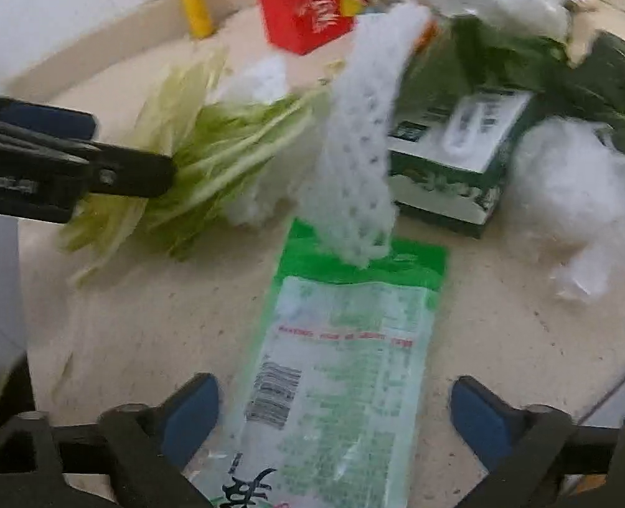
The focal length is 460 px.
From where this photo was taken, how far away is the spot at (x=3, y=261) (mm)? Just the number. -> 448
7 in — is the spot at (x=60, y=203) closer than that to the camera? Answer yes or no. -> Yes.
